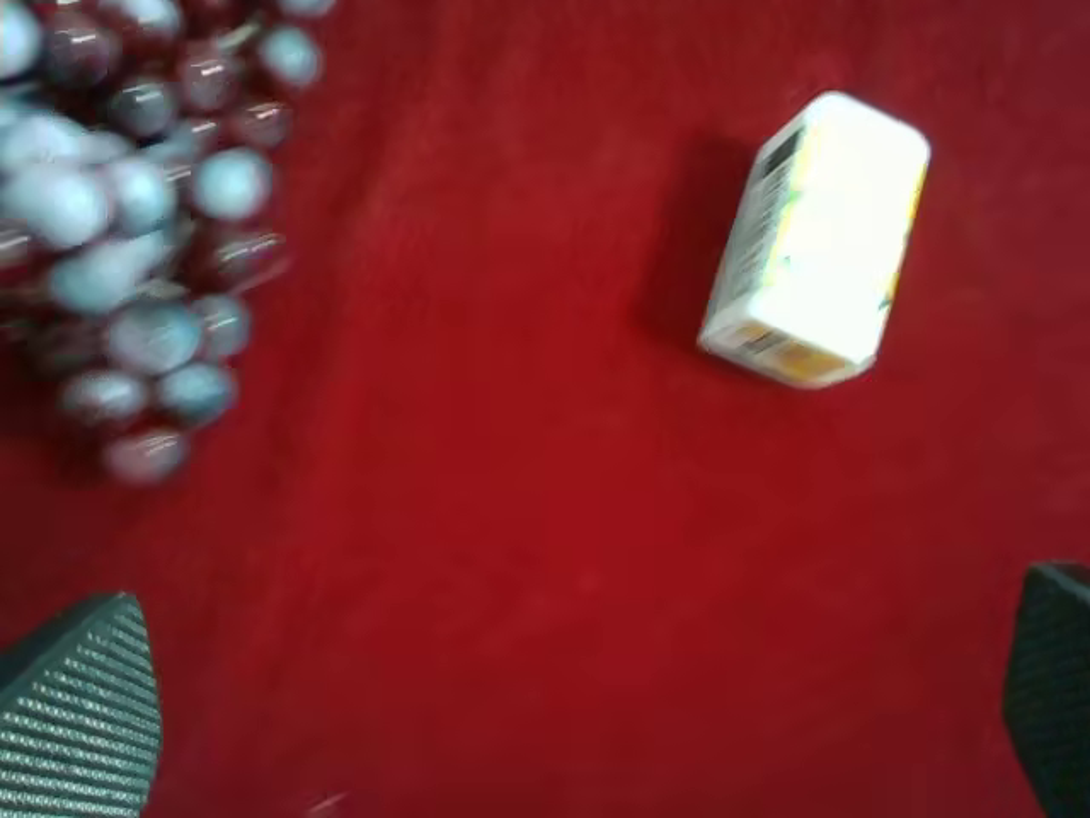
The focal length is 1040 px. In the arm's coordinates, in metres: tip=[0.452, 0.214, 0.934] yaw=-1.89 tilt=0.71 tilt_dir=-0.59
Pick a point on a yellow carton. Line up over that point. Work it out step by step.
Yellow carton: at (826, 212)
Spot straight below the gripper: (419, 682)
Gap right in the picture ≈ 0.117 m
Gap up in the picture ≈ 0.133 m
Picture right, in the arm's axes = (cos(yaw), sin(yaw)) = (cos(-1.89), sin(-1.89)) = (-0.314, -0.949)
Picture up, in the arm's axes = (-sin(yaw), cos(yaw)) = (0.949, -0.314)
Move = gap right * picture right + gap up * picture up = 0.117 * (-0.314, -0.949) + 0.133 * (0.949, -0.314) = (0.089, -0.153) m
Target = tip + move = (0.452, 0.214) + (0.089, -0.153) = (0.541, 0.061) m
Length of the move = sqrt(0.089^2 + (-0.153)^2) = 0.177 m
Already lined up (within 0.02 m)? 0.177 >= 0.02, so no
